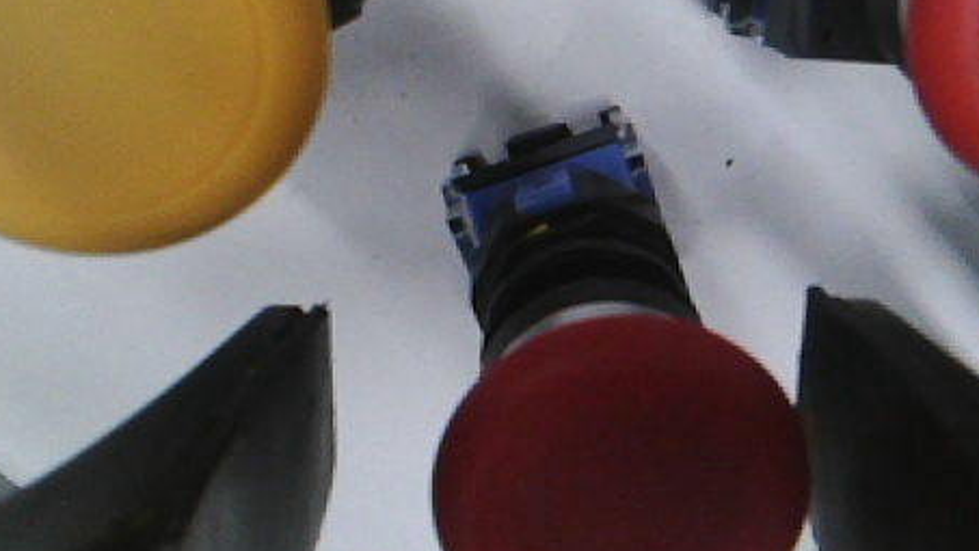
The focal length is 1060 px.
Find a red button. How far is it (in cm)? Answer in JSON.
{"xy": [621, 480], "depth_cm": 10.6}
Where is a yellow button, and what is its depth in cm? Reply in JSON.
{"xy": [102, 48], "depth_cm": 8.8}
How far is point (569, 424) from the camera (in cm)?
10.4
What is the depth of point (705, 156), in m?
0.179
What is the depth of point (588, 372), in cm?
10.3
